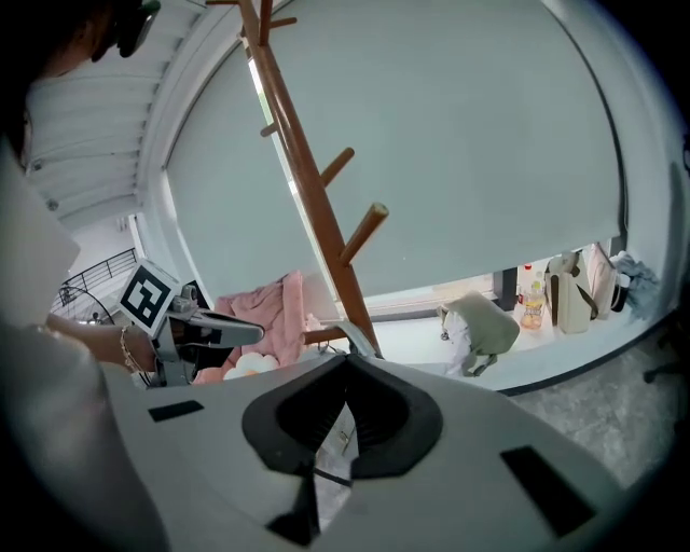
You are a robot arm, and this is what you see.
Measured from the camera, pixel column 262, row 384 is 68 mm away.
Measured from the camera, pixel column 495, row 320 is 452 mm away.
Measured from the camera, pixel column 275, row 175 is 723 mm away.
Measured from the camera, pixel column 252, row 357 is 725 mm away.
